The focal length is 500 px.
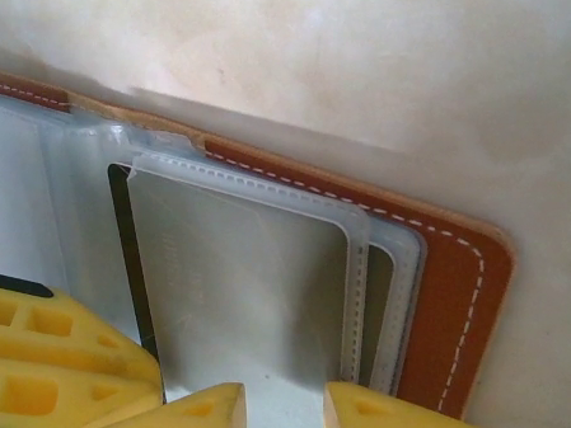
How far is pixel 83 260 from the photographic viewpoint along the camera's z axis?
132 mm

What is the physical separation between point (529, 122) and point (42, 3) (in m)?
0.106

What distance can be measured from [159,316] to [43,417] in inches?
1.32

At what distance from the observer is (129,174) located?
0.106 metres

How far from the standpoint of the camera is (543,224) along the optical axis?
69 mm

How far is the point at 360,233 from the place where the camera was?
0.259ft

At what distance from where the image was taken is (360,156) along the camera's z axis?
0.269 feet

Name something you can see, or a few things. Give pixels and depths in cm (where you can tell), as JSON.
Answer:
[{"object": "table", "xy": [384, 22], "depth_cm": 7.1}, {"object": "clear sleeve", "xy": [356, 276]}, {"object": "card holder", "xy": [463, 288], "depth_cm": 7.6}]

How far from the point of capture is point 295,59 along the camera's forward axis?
82mm

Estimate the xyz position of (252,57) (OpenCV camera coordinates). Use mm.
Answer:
(-6, -27, 86)

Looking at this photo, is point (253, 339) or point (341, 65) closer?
point (341, 65)

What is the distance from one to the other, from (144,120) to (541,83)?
7.6 centimetres

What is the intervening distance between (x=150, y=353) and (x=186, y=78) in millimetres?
71

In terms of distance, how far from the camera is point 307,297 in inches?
3.54

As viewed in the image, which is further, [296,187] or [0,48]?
[0,48]

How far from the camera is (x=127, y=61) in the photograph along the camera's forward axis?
0.344 feet

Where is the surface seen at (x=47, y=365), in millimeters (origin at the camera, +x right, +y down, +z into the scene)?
(-50, 32, 104)

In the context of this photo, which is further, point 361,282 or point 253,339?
point 253,339
